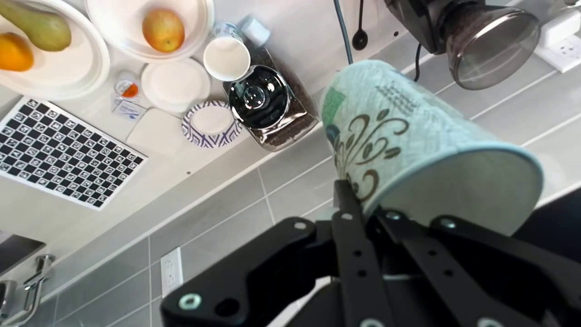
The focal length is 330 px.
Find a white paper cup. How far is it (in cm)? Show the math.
Position in the image: (227, 55)
Opposite edges: (208, 45), (250, 60)
Size in pixels = sqrt((250 - 208)**2 + (60 - 45)**2) = 45 px
True size ~ 8.3 cm
Depth = focal length * true size / size in pixels = 330 * 8.3 / 45 = 60.9 cm
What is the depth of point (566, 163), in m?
0.566
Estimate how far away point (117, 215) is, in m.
1.055
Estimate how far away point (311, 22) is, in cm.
76.6
